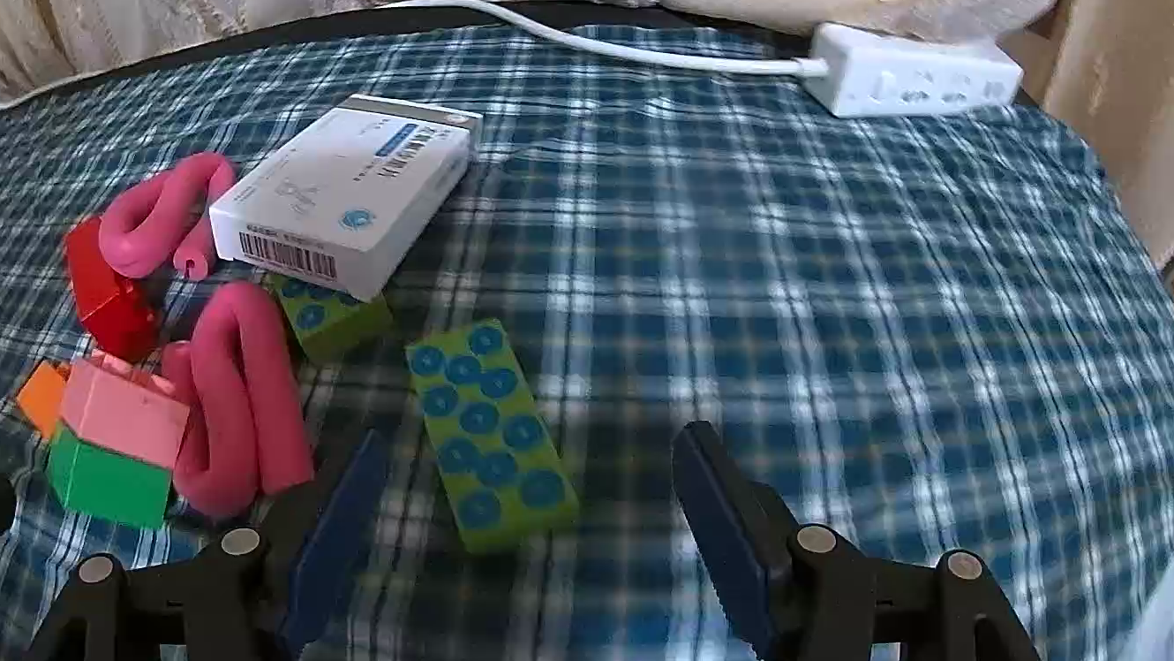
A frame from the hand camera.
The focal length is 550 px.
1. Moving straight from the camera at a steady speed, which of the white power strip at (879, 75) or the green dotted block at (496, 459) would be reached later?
the white power strip
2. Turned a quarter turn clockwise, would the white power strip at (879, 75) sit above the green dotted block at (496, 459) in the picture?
no
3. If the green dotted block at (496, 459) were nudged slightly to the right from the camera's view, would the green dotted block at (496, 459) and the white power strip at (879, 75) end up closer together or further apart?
closer together
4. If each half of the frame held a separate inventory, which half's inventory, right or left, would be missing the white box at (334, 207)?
right
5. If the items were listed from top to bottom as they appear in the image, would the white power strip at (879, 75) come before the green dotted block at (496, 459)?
yes
